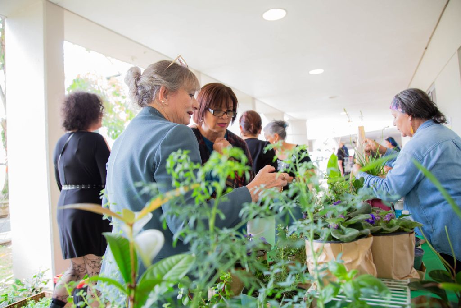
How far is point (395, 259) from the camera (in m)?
0.812
